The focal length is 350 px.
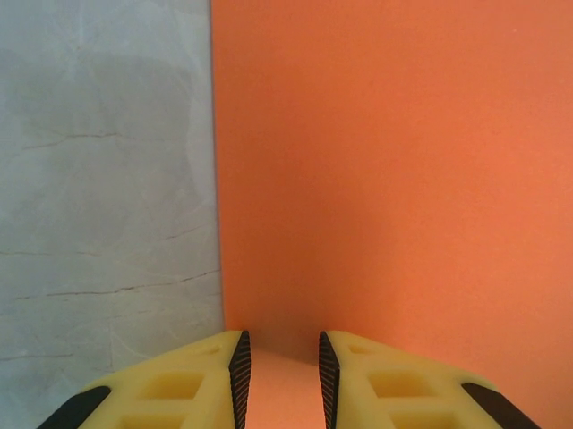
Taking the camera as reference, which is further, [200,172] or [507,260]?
[507,260]

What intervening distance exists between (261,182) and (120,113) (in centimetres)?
3.3

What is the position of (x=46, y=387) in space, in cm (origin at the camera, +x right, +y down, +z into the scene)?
(-5.3, 3.9, 7.9)

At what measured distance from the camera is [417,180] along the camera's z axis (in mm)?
93

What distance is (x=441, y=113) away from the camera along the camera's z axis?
3.55 inches

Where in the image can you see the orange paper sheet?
[385,179]

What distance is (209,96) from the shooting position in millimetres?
77

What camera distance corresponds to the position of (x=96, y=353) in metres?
0.082

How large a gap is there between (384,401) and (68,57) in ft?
0.275

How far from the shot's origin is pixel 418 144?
0.298 feet

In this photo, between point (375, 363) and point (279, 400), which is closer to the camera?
point (375, 363)

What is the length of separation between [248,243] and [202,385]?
0.112 ft

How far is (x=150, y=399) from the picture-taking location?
61 millimetres

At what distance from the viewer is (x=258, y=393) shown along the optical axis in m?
0.098

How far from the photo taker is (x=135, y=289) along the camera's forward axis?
81 millimetres

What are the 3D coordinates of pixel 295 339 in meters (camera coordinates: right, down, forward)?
(0.004, 0.034, 0.096)

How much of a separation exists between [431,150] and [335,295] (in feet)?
0.151
